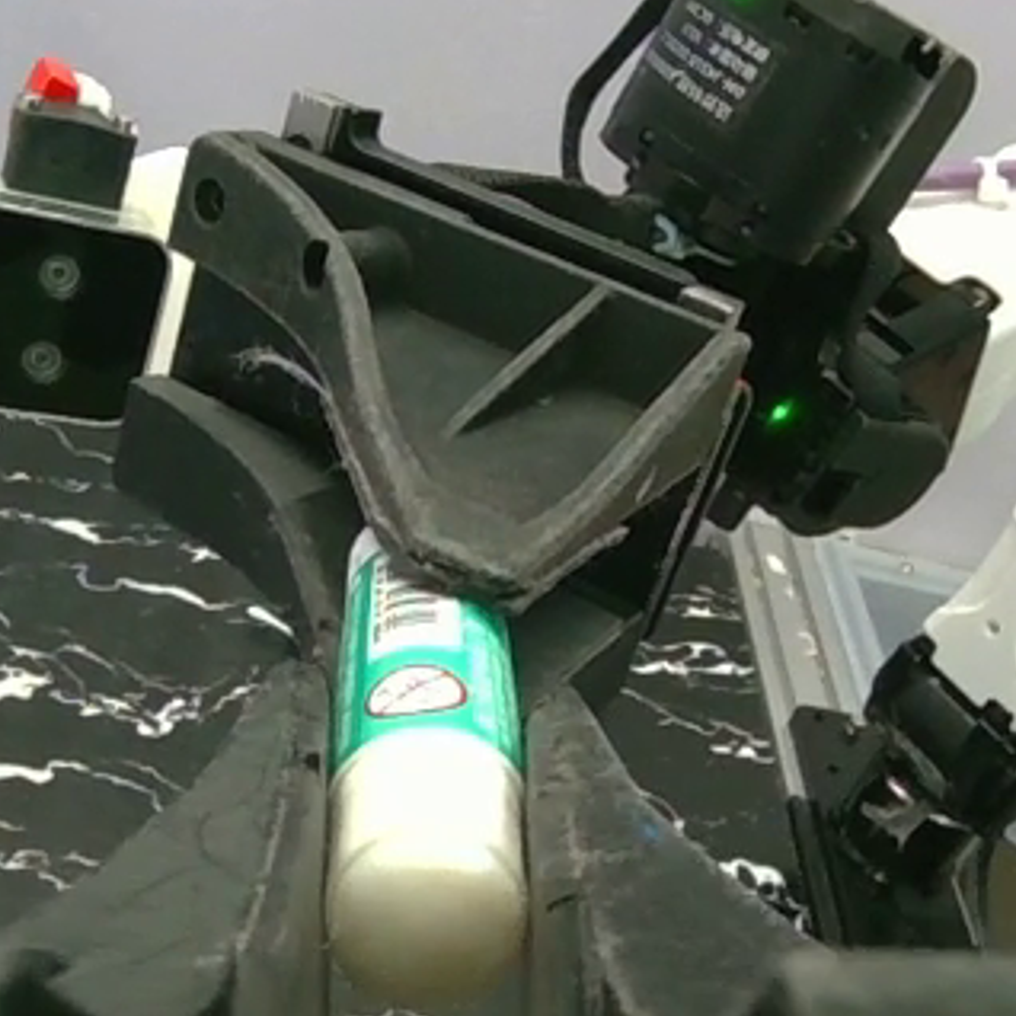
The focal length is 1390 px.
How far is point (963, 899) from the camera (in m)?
0.11
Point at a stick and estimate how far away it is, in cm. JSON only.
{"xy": [429, 790], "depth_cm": 11.8}
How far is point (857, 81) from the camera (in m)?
0.27
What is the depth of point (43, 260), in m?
0.27
